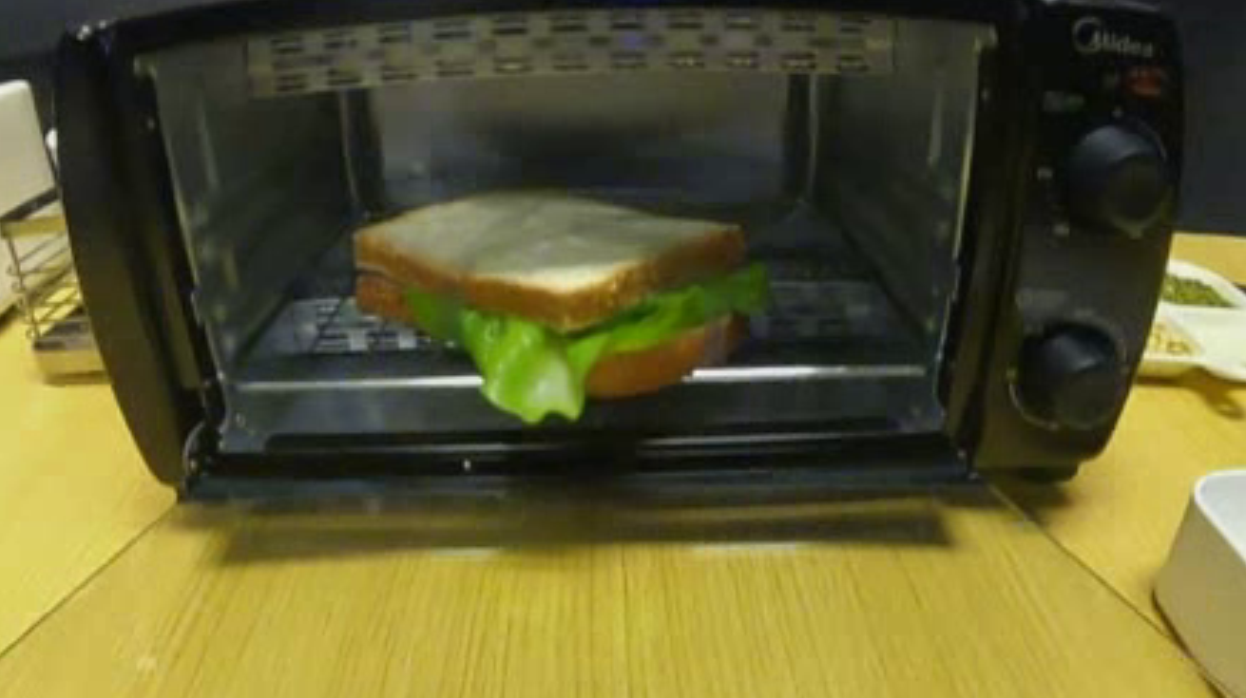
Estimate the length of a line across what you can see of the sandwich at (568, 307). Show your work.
Physical size ≈ 13.7 cm
Opposite edges: (360, 307), (762, 307)
Size in the image = 762 - 360 = 402 px
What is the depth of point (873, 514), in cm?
29.3
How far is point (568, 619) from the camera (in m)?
0.256
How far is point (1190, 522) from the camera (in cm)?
21.7
